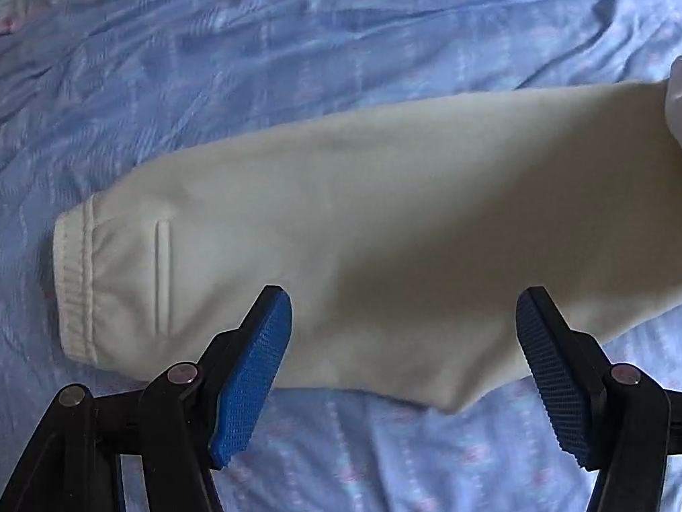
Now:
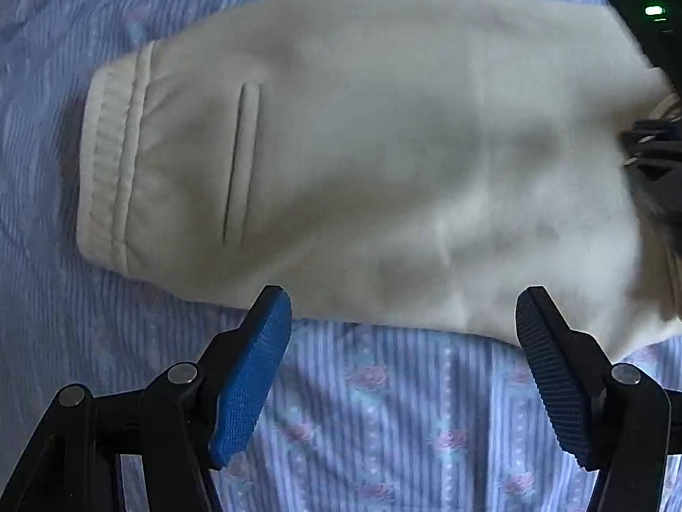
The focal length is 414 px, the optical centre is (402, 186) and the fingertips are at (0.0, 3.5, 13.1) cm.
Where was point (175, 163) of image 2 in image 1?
[119, 285]
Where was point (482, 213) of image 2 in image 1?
[335, 296]
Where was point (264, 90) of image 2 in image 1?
[171, 224]
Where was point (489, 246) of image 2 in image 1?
[344, 320]
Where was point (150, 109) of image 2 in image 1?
[97, 247]
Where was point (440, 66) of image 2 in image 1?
[293, 186]
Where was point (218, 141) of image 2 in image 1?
[144, 267]
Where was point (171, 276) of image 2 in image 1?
[127, 366]
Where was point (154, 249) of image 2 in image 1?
[113, 348]
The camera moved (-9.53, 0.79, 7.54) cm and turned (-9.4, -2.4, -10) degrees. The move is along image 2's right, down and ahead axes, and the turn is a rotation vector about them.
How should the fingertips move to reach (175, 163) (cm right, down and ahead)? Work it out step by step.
Match in image 1: (119, 285)
Lens distortion: too large to triangulate
Estimated depth ≈ 21.6 cm
Right of the camera ≈ -13.3 cm
Down from the camera ≈ -1.4 cm
From the fingertips = (right, down, depth) - fingertips = (-13.3, -1.4, 21.6) - (0.0, 3.5, 13.1) = (-13.3, -4.9, 8.5) cm
Is that point where the fingertips would close? no
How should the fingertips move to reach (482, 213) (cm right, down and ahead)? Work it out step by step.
Match in image 1: (335, 296)
Lens distortion: small
With the camera's turn undone = (335, 296) rotated by (9.4, 2.4, 10) degrees = (343, 214)
Parallax in x = 343 - 482 = -139 px
Pixels from centre = 343 - 402 = -59 px
Depth = (focal length · move right - pixels from centre · move ahead) / parallax = (414 · (-9.53) - (-59) · 7.54) / (-139) = (-3945.42 - (-444.86)) / (-139) = -3500.56 / (-139) = 25.2 cm
Right of the camera = (x - centre x) · depth / focal length = (482 - 402) · 25.2 / 414 = 4.9 cm
Down from the camera = (y - centre y) · depth / focal length = (213 - 186) · 25.2 / 414 = 1.6 cm
From the fingertips = (right, down, depth) - fingertips = (4.9, 1.6, 25.2) - (0.0, 3.5, 13.1) = (4.9, -1.9, 12.1) cm
Is that point where the fingertips would close? no
